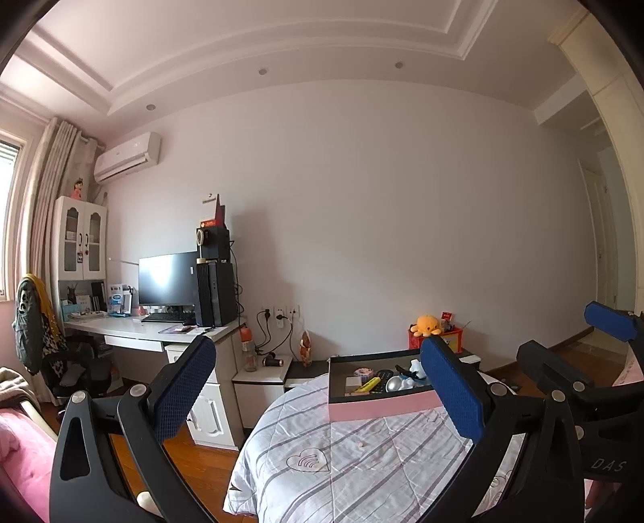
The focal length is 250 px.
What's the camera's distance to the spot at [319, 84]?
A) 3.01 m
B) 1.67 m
B

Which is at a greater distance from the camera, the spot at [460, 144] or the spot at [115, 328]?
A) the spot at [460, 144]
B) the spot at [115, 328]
A

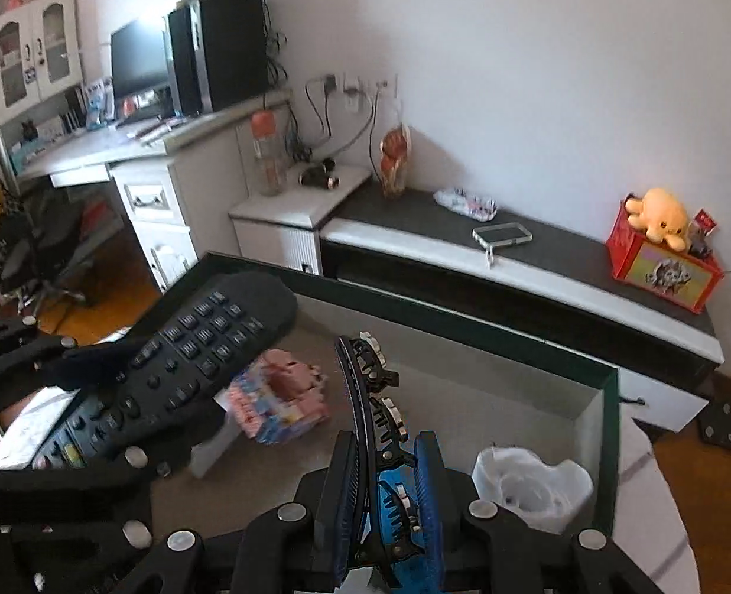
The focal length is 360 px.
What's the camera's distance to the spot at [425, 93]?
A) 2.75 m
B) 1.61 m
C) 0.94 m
C

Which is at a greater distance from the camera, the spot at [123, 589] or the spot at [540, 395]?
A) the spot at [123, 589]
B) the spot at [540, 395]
B

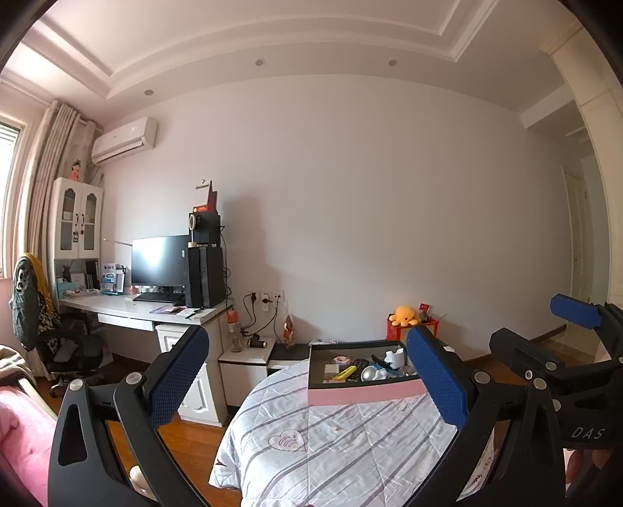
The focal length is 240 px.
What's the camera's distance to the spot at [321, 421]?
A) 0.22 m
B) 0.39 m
B

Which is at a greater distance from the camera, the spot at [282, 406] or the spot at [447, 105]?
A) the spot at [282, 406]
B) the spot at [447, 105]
B

